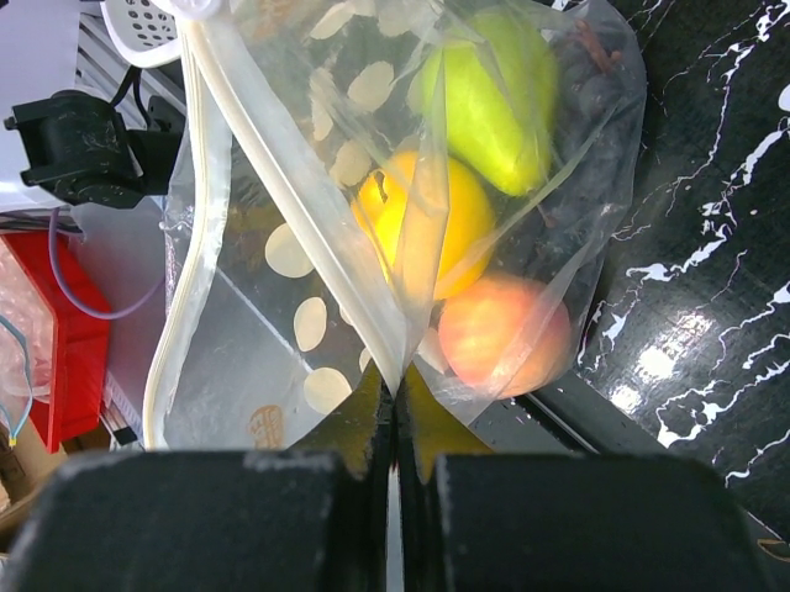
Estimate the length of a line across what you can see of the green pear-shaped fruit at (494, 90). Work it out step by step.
Real size ≈ 7.5 cm
Endpoints: (450, 33), (549, 162)
Apparent size = √((549 − 450)² + (162 − 33)²) = 163 px
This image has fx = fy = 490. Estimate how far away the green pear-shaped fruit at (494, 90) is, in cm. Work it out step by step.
Depth = focal length × real size / apparent size = 490 × 7.5 / 163 = 22.5 cm
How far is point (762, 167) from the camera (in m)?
0.229
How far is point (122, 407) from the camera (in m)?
0.744
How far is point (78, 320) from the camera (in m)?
0.670
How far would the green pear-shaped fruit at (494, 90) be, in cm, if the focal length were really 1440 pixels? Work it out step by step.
Depth = focal length × real size / apparent size = 1440 × 7.5 / 163 = 66.3 cm
